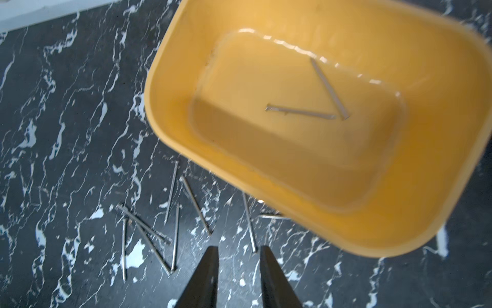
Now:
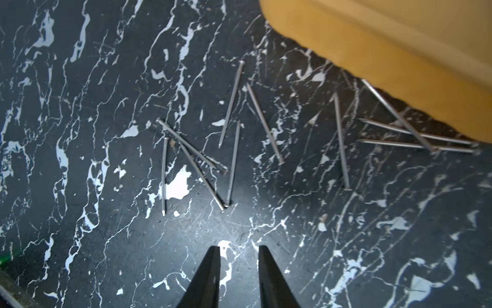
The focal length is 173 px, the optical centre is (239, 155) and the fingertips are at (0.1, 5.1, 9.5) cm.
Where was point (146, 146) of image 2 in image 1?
[109, 225]
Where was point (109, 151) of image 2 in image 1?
[80, 230]
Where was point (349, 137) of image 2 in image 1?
[254, 213]
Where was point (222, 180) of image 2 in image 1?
[168, 250]
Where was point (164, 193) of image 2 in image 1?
[124, 263]
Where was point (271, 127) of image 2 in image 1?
[201, 207]
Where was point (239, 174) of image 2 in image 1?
[181, 244]
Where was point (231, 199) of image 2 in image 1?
[175, 265]
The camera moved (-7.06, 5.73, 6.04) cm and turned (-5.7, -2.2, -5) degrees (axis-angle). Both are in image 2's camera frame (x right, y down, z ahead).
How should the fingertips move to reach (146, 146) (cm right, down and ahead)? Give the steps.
Same point in image 1: (109, 225)
Lens distortion: small, but non-square pixels can throw off triangulation
Depth ≈ 18.2 cm
Right of the camera = (x - centre x) × depth / focal length = (146 - 239) × 18.2 / 173 = -9.8 cm
Down from the camera = (y - centre y) × depth / focal length = (146 - 155) × 18.2 / 173 = -0.9 cm
Offset = (right, down, depth) - fingertips = (-9.8, -0.9, 18.2) - (0.1, 5.1, 9.5) = (-9.9, -6.0, 8.7) cm
Between the fingers? no
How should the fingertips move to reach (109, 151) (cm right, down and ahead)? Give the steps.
Same point in image 1: (80, 230)
Lens distortion: small, but non-square pixels can throw off triangulation
Depth ≈ 19.1 cm
Right of the camera = (x - centre x) × depth / focal length = (109 - 239) × 19.1 / 173 = -14.4 cm
Down from the camera = (y - centre y) × depth / focal length = (151 - 155) × 19.1 / 173 = -0.4 cm
Offset = (right, down, depth) - fingertips = (-14.4, -0.4, 19.1) - (0.1, 5.1, 9.5) = (-14.5, -5.5, 9.6) cm
Between the fingers? no
